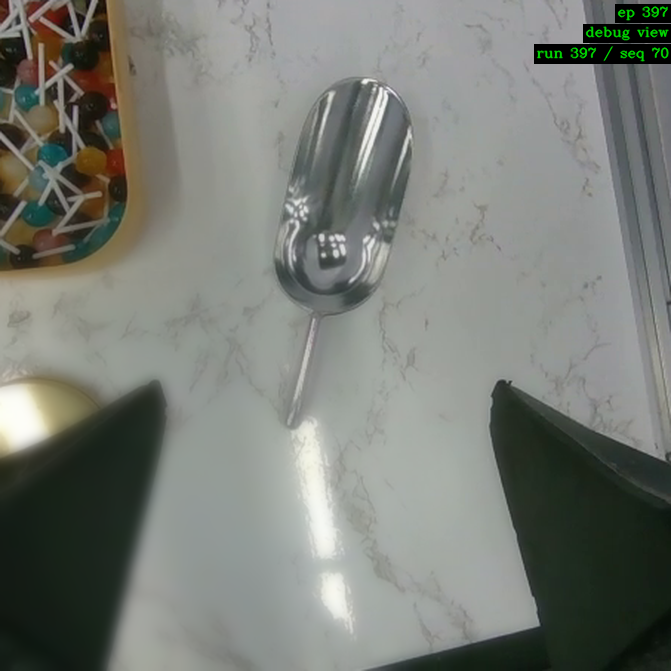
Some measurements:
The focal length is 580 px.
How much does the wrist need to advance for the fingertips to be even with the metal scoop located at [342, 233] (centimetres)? 16.8
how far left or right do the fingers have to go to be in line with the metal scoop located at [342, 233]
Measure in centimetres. 0.9 to the right
